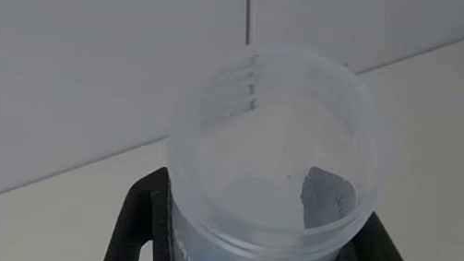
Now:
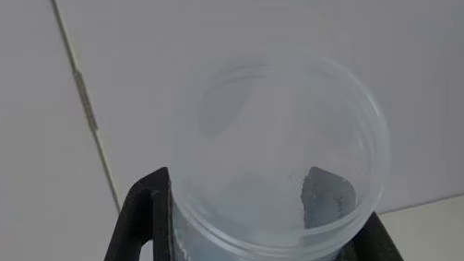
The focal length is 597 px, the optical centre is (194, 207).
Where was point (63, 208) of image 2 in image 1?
out of view
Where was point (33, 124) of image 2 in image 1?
out of view
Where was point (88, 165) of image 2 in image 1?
out of view
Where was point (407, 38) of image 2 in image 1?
out of view
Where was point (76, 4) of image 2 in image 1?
out of view
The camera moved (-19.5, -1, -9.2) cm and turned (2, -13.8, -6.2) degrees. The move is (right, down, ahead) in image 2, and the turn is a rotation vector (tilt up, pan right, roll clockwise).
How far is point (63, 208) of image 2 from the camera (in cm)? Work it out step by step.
Match in image 1: out of view, so can't triangulate
Depth by eye ~ 44.7 cm
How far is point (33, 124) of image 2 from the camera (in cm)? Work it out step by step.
Match in image 1: out of view, so can't triangulate
Depth by eye ~ 39.1 cm
